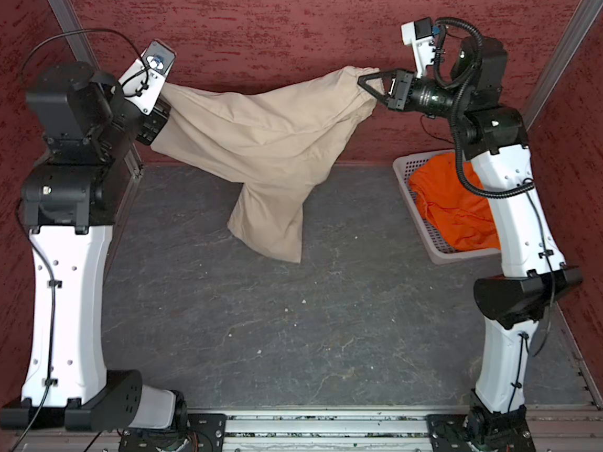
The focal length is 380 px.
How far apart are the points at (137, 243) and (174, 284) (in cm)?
18.2
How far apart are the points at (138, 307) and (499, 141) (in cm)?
84.7
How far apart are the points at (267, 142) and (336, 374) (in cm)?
52.0
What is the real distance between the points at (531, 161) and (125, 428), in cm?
62.4
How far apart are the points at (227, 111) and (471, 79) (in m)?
0.388
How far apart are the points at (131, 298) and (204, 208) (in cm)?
32.2
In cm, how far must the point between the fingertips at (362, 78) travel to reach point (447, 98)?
15.9
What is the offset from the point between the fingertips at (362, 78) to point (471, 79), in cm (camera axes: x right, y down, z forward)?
13.4, 4.7, -13.9
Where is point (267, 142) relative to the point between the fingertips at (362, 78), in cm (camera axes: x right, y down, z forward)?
-17.3, 10.9, 3.7
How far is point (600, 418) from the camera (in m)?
0.787
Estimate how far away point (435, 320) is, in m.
0.910
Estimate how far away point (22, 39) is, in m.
0.770
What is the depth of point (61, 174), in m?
0.391
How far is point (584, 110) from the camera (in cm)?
90.7
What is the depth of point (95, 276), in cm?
40.5
